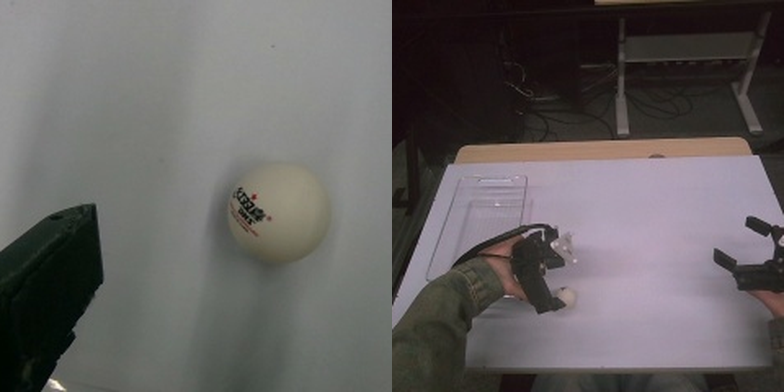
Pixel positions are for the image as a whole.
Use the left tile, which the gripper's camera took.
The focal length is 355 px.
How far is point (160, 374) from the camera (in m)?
0.16
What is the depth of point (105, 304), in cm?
16.2
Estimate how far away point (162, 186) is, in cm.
16.2
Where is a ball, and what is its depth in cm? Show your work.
Position in the image: (280, 214)
Endpoints: (227, 213), (330, 213)
Size in pixels = 330 - 227 = 103 px
Real size ≈ 3.7 cm
Depth = focal length × real size / size in pixels = 355 × 3.7 / 103 = 12.8 cm
